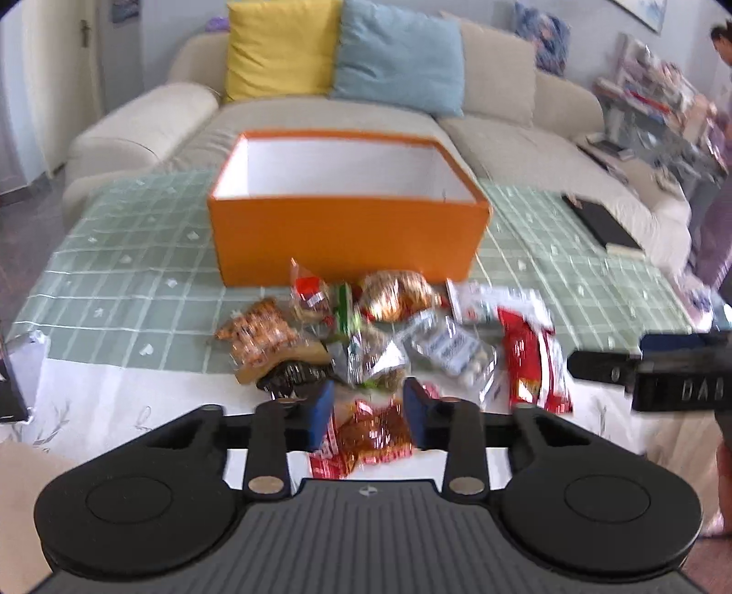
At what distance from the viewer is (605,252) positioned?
1.792 feet

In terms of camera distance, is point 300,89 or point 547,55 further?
point 547,55

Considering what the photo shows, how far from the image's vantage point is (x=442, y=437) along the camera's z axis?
95mm

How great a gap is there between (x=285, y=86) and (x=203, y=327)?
98.0 centimetres

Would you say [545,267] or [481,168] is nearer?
[545,267]

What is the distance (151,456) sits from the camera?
0.06m

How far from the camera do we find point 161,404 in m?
0.26

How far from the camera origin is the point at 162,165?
63.0 centimetres

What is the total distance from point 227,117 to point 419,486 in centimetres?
101.4

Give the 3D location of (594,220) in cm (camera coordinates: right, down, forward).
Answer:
(49.5, -18.7, 61.1)

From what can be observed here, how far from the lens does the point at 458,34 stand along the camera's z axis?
2.934 feet

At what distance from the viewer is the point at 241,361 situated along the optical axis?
290 mm

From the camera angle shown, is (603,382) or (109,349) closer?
(603,382)

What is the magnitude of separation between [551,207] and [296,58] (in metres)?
0.92

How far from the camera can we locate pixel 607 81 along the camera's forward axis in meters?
1.16

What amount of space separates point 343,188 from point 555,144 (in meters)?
0.95

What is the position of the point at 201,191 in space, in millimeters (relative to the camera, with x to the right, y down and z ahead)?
(-287, -197, 518)
